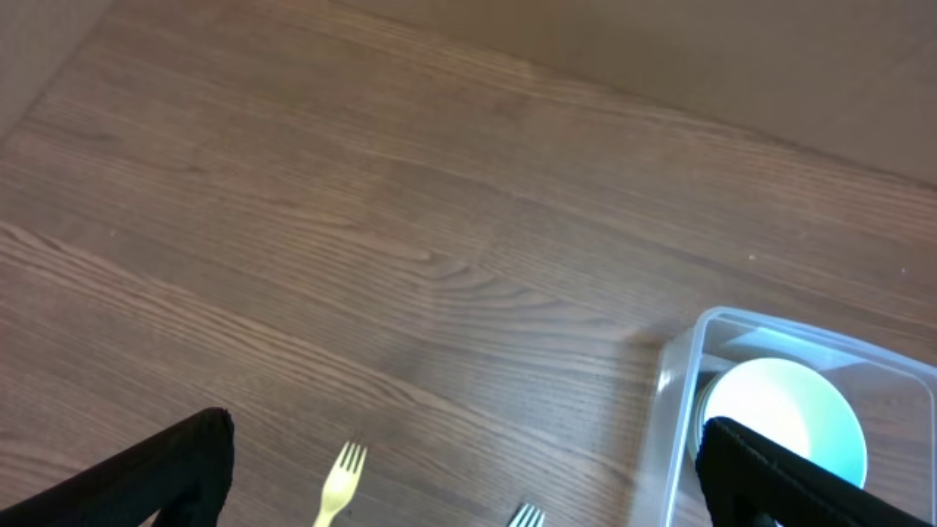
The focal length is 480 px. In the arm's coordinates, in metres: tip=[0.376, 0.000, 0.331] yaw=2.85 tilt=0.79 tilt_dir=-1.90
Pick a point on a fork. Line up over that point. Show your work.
Fork: at (343, 477)
Spot straight below the gripper: (454, 428)
Gap right in the picture ≈ -0.093 m
Gap up in the picture ≈ -0.039 m
Picture right, in the arm's axes = (cos(yaw), sin(yaw)) = (cos(2.85), sin(2.85)) = (-0.958, 0.287)
Picture up, in the arm's axes = (-sin(yaw), cos(yaw)) = (-0.287, -0.958)
Move = gap right × picture right + gap up × picture up = -0.093 × (-0.958, 0.287) + (-0.039) × (-0.287, -0.958) = (0.100, 0.011) m
New position = tip + move = (0.376, 0.000) + (0.100, 0.011) = (0.476, 0.011) m
Length of the move = √(0.100² + 0.011²) = 0.101 m
Already lined up (within 0.02 m)? 0.101 ≥ 0.02, so no
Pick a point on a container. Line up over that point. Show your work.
Container: at (886, 382)
Spot straight below the gripper: (454, 428)
Gap right in the picture ≈ 0.330 m
Gap up in the picture ≈ 0.035 m
Picture right, in the arm's axes = (cos(yaw), sin(yaw)) = (cos(2.85), sin(2.85)) = (-0.958, 0.287)
Picture up, in the arm's axes = (-sin(yaw), cos(yaw)) = (-0.287, -0.958)
Move = gap right × picture right + gap up × picture up = 0.330 × (-0.958, 0.287) + 0.035 × (-0.287, -0.958) = (-0.326, 0.061) m
New position = tip + move = (0.376, 0.000) + (-0.326, 0.061) = (0.050, 0.061) m
Length of the move = √((-0.326)² + 0.061²) = 0.332 m
Already lined up (within 0.02 m)? 0.332 ≥ 0.02, so no
